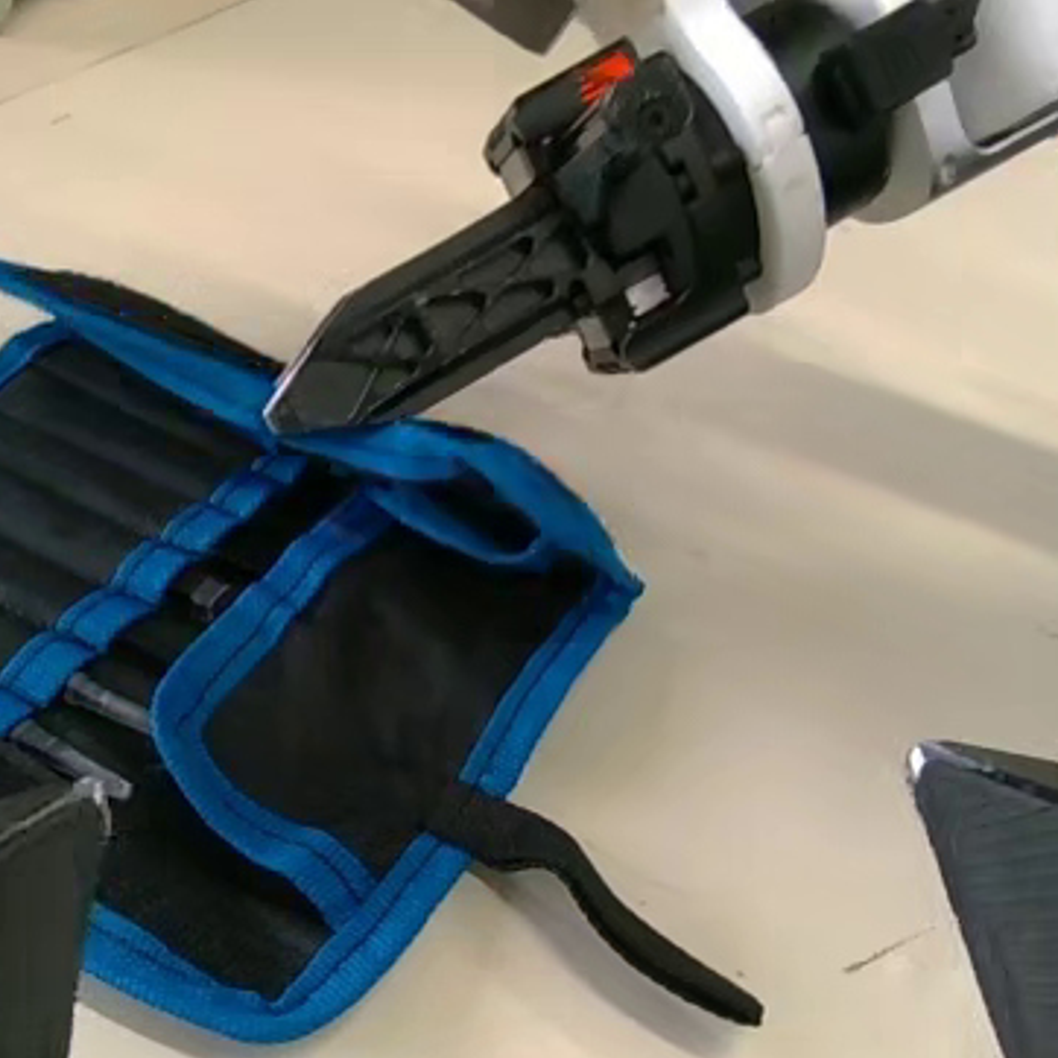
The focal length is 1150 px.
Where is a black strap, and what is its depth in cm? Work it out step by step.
Location: (507, 837)
Endpoints: (449, 798), (761, 1009)
Size in pixels = √((761 - 449)² + (1009 - 798)²) = 377 px
Real size ≈ 6.8 cm
Depth = focal length · real size / size in pixels = 1150 · 6.8 / 377 = 20.7 cm
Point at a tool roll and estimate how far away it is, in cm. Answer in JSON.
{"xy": [305, 647], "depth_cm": 23.8}
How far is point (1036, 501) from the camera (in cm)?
34.5
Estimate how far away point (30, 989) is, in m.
0.082
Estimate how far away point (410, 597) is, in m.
0.255
